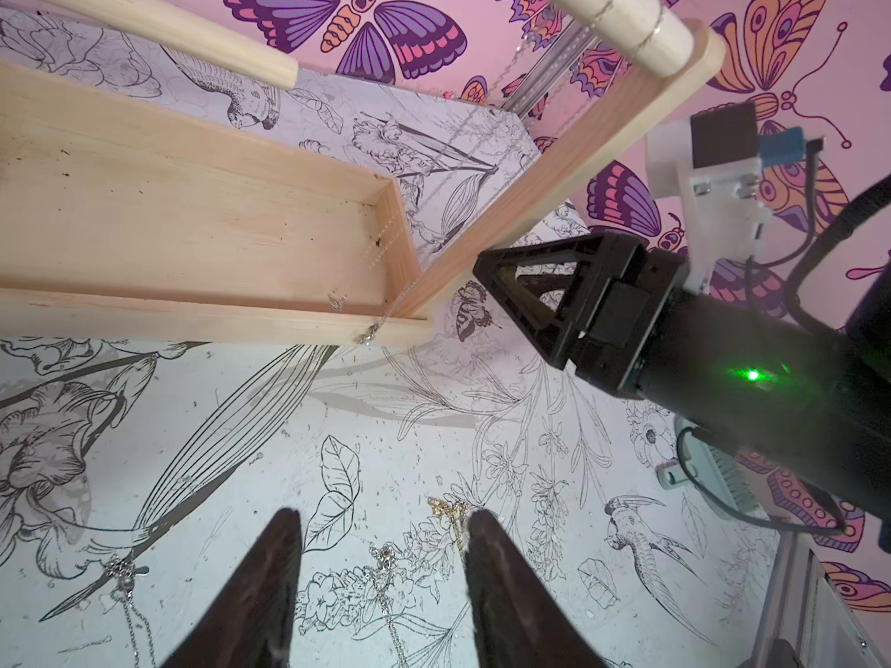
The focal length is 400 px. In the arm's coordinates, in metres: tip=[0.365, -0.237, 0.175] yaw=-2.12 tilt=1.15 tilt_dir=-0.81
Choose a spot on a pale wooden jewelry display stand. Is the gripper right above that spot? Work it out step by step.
Pale wooden jewelry display stand: pixel (85, 212)
Where the gripper would land: (234, 570)
Gap right in the image ≈ -0.131 m
Gap up in the image ≈ 0.176 m
Image right, in the arm's axes = (cos(yaw), sin(yaw)) = (cos(-2.12), sin(-2.12)) = (-0.522, -0.853)
Image up, in the arm's axes = (-sin(yaw), cos(yaw)) = (0.853, -0.522)
Move = gap right × image right + gap up × image up = -0.131 × (-0.522, -0.853) + 0.176 × (0.853, -0.522) = (0.219, 0.020) m
Target = tip + move = (0.365, -0.237) + (0.219, 0.020) = (0.584, -0.217) m
Distance to move = √(0.219² + 0.020²) = 0.220 m
Lined up (within 0.02 m)? 0.220 ≥ 0.02, so no
